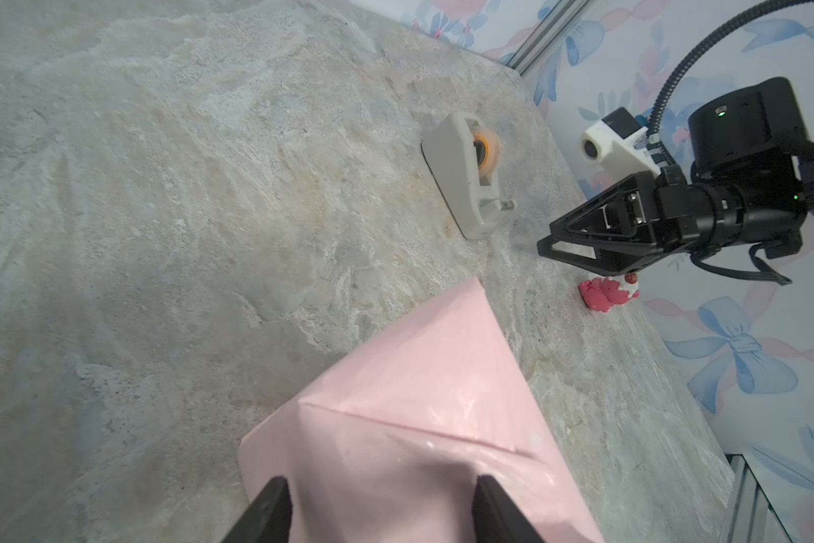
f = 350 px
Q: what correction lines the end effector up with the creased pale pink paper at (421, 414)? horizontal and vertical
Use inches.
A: right: 0.4 inches and up: 0.6 inches
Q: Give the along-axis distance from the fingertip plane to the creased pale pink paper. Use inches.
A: about 0.5 inches
